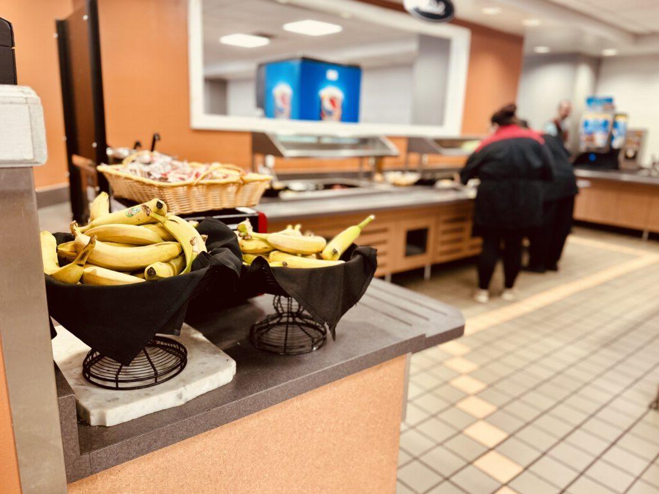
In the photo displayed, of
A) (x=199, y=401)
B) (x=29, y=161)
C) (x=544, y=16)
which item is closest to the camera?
(x=29, y=161)

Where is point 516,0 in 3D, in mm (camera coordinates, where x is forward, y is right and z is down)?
(5535, 2083, -2750)

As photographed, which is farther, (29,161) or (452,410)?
(452,410)

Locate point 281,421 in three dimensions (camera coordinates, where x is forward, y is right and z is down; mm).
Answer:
(1275, -123, 449)

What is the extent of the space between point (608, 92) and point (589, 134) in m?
1.76

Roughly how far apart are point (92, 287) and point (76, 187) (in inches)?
105

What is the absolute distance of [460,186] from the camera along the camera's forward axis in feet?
18.4

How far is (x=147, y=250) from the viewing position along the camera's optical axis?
1.06m

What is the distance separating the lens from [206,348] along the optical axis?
127cm

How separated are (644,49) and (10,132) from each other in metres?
10.0

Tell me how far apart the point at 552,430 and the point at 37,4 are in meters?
4.44

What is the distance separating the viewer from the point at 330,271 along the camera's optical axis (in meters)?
1.14

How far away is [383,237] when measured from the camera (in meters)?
4.57

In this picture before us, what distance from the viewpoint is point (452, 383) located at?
3.15 meters

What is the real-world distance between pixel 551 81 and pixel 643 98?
1.80 m

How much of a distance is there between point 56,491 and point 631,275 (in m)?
6.32

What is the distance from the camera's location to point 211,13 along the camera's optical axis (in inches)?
296

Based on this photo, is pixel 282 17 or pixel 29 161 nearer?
pixel 29 161

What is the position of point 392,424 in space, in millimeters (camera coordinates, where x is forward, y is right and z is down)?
(1606, 203, 573)

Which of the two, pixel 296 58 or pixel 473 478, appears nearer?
pixel 473 478

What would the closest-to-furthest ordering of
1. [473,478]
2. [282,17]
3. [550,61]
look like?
[473,478], [282,17], [550,61]

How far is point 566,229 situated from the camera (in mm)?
5621

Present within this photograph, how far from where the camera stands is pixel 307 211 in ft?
12.6
